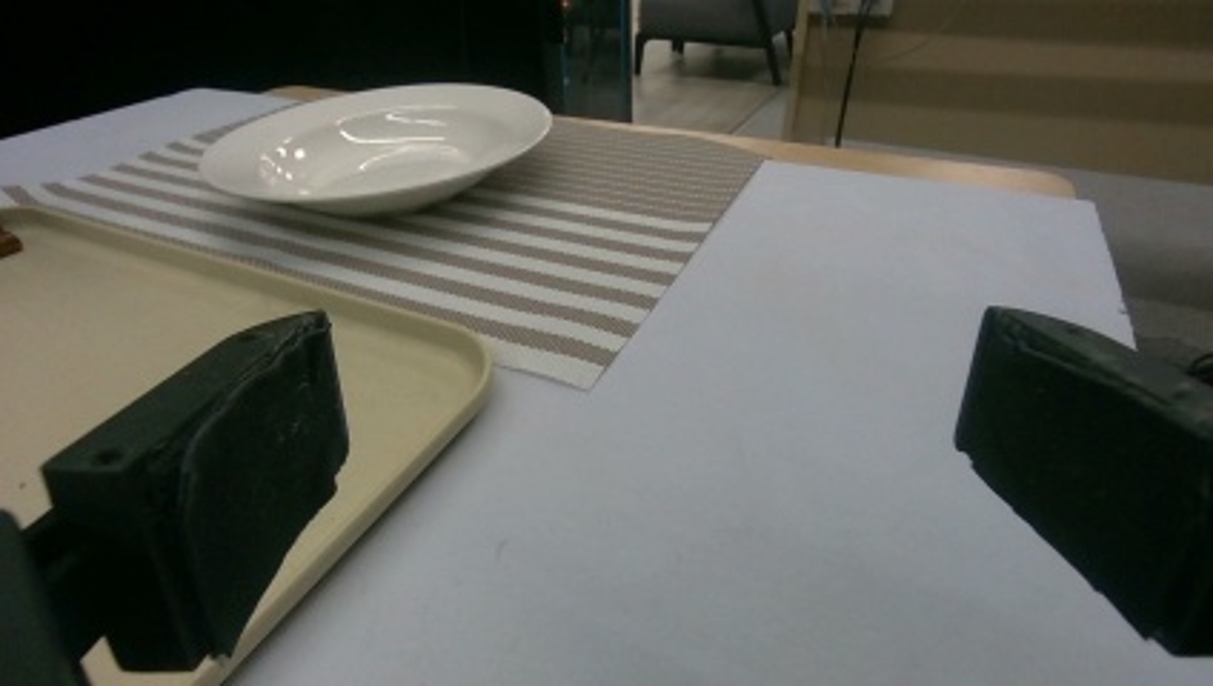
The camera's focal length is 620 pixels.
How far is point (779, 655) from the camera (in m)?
0.154
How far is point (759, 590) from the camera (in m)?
0.169
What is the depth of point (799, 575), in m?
0.172
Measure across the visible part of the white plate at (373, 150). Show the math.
Real span: about 19.8 cm
Opposite edges: (201, 171), (545, 133)
Span in pixels = sqrt((545 - 201)^2 + (171 - 133)^2) = 346 px
